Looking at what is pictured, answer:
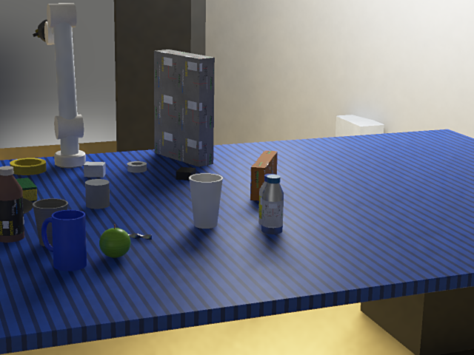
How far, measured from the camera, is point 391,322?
3.62 metres

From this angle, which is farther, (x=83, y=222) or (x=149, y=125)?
(x=149, y=125)

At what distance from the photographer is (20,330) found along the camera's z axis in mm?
1490

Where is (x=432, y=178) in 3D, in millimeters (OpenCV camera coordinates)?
(545, 3, 2475)

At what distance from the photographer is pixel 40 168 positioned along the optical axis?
244.9cm

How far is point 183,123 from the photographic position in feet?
8.43

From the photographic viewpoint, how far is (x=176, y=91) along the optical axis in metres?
2.57

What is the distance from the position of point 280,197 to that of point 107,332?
59.3 centimetres

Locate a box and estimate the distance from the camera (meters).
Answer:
(184, 106), 2.555 meters

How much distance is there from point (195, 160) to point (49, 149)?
4249 mm

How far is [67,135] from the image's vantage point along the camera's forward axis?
2501mm

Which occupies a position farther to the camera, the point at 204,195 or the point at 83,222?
the point at 204,195

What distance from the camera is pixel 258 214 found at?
6.763 feet

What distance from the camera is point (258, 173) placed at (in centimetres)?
221.9

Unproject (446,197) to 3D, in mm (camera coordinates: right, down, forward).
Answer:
(541, 53, 2295)

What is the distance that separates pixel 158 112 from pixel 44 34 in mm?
418

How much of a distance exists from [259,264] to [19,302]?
48.8cm

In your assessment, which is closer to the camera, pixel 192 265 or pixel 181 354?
pixel 192 265
